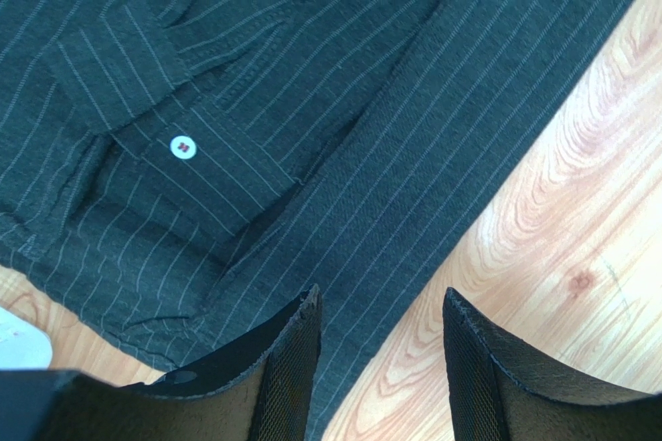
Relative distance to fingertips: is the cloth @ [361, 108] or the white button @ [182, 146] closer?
That's the cloth.
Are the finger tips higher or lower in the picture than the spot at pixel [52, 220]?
The finger tips are lower in the picture.
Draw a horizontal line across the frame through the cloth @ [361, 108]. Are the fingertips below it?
Yes.
